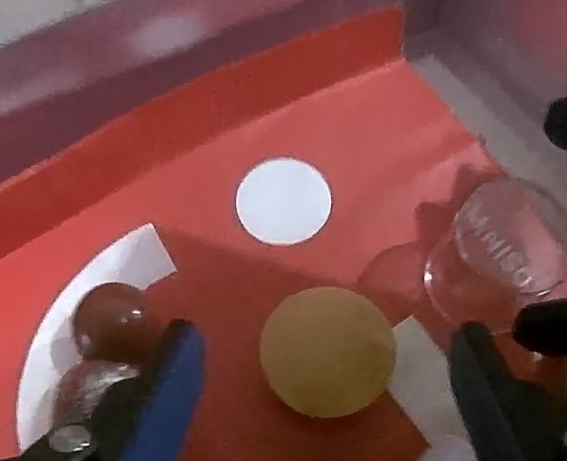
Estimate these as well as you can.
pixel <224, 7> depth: 16.3 cm
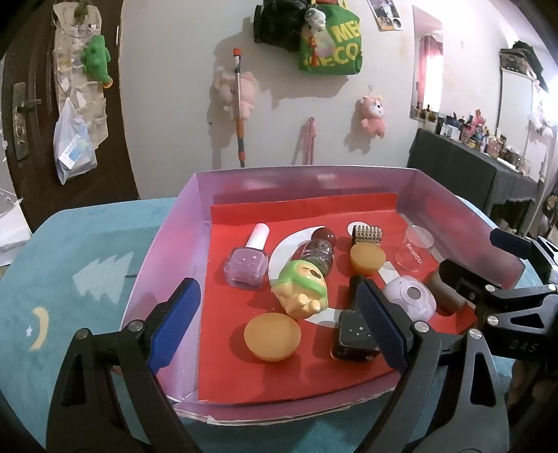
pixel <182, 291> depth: 9.4 cm
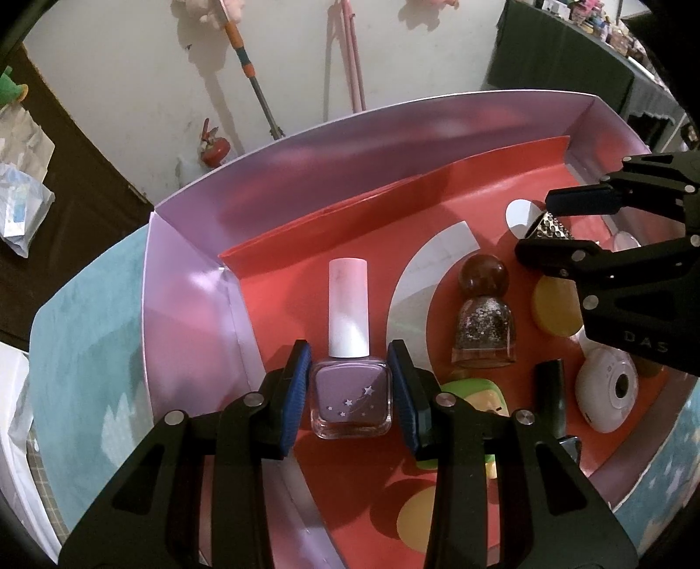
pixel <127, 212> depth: 83.5 cm
